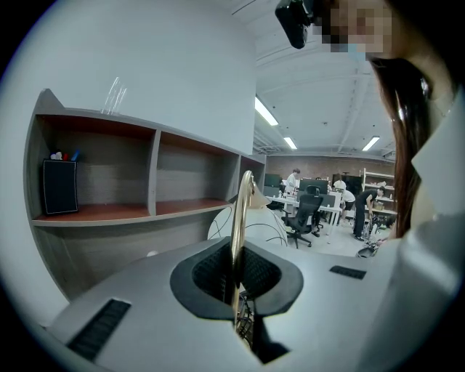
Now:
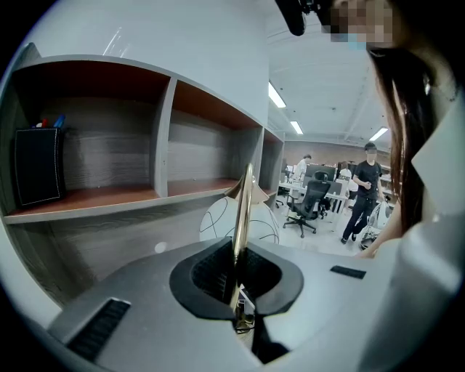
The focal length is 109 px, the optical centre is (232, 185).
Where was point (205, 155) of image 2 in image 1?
[191, 179]
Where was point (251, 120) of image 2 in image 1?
[228, 151]
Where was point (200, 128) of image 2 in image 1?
[186, 157]
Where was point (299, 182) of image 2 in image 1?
[293, 196]
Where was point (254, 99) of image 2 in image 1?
[239, 125]
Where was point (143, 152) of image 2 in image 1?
[139, 179]
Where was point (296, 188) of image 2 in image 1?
[290, 202]
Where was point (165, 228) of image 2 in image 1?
[156, 239]
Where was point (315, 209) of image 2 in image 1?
[309, 223]
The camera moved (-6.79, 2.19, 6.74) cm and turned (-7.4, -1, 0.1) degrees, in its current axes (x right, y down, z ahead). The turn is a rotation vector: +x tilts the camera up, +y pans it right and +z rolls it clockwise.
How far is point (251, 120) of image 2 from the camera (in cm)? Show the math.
Match in image 1: (228, 151)
Lens distortion: too large to triangulate
Estimated depth ~ 29.7 cm
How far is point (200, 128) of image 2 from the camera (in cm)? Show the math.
Match in image 1: (186, 157)
Lens distortion: too large to triangulate
Estimated depth ~ 31.2 cm
